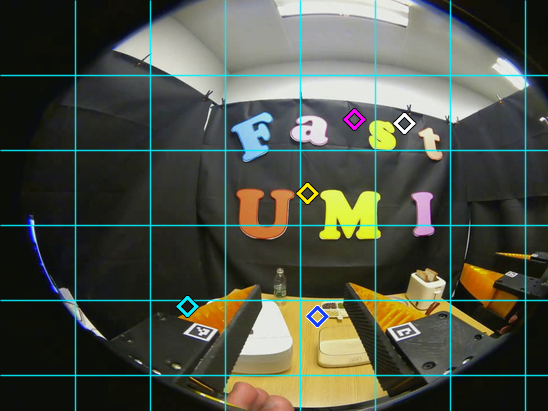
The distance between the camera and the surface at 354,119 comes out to 35.0 in.
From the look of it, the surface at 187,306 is 30.8 in from the camera.
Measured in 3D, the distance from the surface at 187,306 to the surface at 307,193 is 38.3 in.
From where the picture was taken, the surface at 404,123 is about 31.8 in away.
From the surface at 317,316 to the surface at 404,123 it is 50.5 in.
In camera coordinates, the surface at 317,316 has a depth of 22.5 in.
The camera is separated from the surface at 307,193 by 36.3 in.
